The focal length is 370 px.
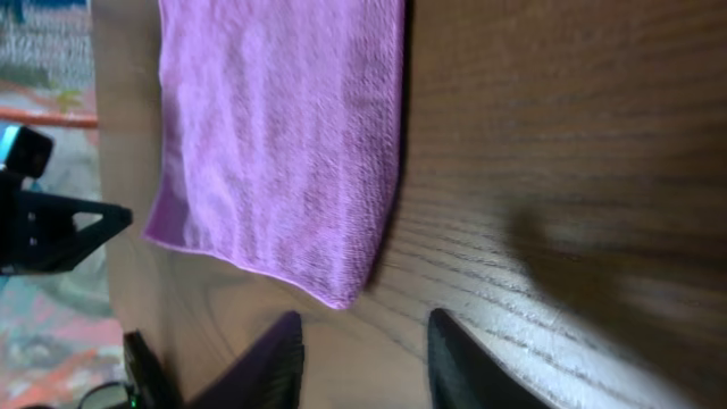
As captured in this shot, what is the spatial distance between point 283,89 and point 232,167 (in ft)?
0.266

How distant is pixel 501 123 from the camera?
4.10 inches

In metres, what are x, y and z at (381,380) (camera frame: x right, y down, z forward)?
(0.009, 0.072, 0.150)

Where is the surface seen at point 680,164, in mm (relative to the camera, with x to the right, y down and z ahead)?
(66, -8, 75)

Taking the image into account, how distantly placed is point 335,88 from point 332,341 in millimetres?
116

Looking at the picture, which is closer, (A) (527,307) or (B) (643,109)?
(B) (643,109)

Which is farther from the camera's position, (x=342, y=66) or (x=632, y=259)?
(x=342, y=66)

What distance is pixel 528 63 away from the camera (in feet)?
0.319

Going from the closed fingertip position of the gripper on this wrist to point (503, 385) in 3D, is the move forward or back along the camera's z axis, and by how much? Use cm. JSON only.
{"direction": "back", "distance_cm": 3.6}

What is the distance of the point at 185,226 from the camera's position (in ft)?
1.064

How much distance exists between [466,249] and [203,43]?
0.257m

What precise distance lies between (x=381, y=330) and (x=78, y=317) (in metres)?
1.320

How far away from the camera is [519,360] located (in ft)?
0.342

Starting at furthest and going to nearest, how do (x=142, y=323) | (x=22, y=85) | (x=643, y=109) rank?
(x=22, y=85) → (x=142, y=323) → (x=643, y=109)

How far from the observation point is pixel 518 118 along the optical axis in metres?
0.100

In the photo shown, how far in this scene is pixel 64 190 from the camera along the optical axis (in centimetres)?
104.4

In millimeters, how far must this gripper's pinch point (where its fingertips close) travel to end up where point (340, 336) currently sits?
80

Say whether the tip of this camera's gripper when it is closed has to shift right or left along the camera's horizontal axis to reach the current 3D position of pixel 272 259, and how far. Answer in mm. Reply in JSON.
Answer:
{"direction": "left", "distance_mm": 49}

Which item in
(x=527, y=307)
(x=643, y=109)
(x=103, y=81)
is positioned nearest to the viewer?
(x=643, y=109)

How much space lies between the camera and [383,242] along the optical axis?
0.472 ft

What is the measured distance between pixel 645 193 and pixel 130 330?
2.604 feet

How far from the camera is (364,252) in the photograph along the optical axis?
14.8 centimetres

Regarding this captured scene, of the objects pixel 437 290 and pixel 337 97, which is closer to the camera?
pixel 437 290

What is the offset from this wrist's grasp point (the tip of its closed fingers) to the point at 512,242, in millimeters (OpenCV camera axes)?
(43, -24, 9)

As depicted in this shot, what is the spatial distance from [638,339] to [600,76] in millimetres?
61

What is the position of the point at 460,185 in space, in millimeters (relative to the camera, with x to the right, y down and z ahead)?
(31, -5, 116)

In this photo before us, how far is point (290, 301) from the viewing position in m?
0.204
